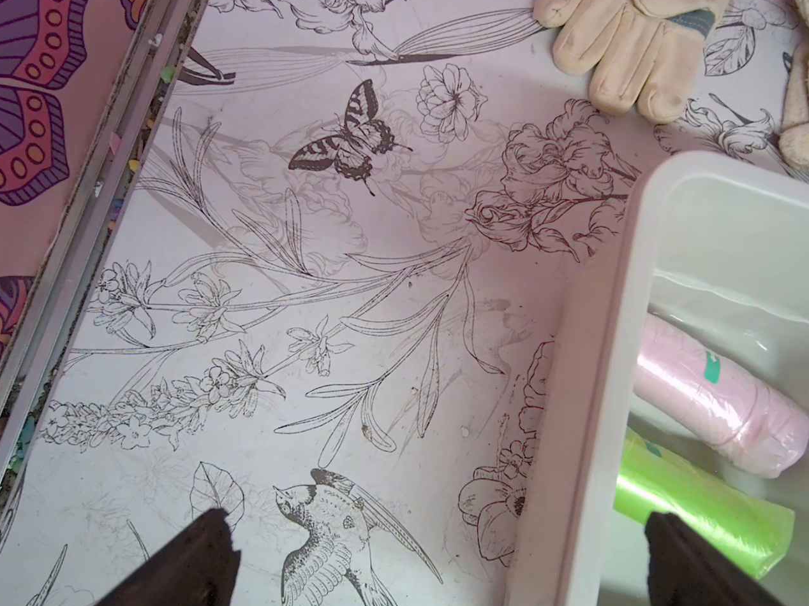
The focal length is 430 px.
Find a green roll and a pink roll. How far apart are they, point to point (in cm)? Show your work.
Green roll: at (741, 524), depth ~ 25.4 cm
Pink roll: at (749, 423), depth ~ 27.0 cm
Offset in the image plane ~ 5.4 cm
Depth offset = 27.0 - 25.4 = 1.6 cm
Straight-line distance = sqrt(offset in the image plane**2 + depth offset**2) = sqrt(5.4**2 + 1.6**2) = 5.6 cm
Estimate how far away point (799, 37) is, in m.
0.373
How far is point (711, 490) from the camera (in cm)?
26.0
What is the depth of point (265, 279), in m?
0.302
